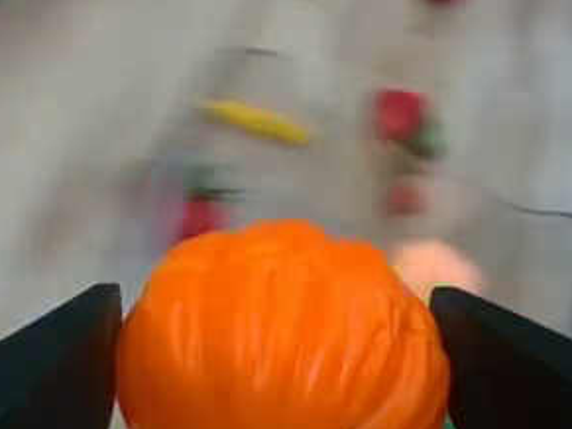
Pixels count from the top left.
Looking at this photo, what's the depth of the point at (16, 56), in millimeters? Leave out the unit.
293

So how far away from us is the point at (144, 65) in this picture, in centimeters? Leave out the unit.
33.0

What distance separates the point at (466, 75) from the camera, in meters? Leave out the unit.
0.474

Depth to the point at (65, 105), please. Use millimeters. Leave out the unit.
302

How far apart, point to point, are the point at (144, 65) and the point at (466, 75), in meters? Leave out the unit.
0.251

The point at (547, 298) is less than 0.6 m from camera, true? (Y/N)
Y

